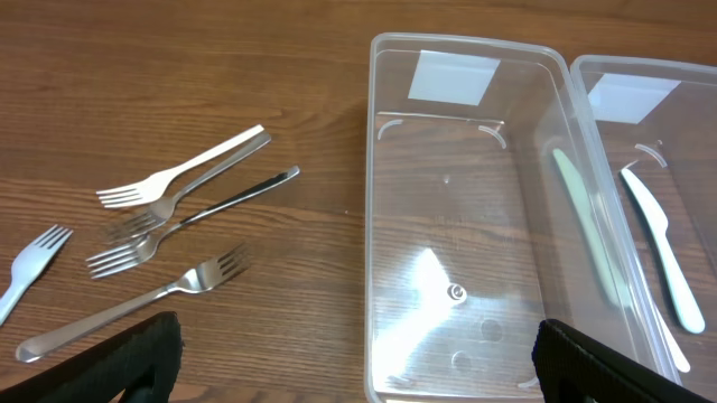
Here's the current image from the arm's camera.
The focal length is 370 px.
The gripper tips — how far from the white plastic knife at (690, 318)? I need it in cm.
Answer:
38.5 centimeters
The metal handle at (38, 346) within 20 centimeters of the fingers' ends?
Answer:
Nope
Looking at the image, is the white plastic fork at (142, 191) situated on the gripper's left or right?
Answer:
Left
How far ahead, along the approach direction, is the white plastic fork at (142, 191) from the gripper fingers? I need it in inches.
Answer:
9.6 inches
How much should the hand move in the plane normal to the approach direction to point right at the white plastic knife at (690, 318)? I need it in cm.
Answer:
30.0 centimeters right; 16.5 centimeters down
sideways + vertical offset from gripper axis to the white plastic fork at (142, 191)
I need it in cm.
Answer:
20.7 centimeters left; 7.1 centimeters down
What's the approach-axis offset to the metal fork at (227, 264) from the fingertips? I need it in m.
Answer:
0.195 meters
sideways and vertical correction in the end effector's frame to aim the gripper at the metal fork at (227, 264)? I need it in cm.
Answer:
11.7 centimeters left; 11.9 centimeters down
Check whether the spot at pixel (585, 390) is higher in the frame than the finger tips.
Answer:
Nope
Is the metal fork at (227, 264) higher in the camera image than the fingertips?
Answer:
Yep
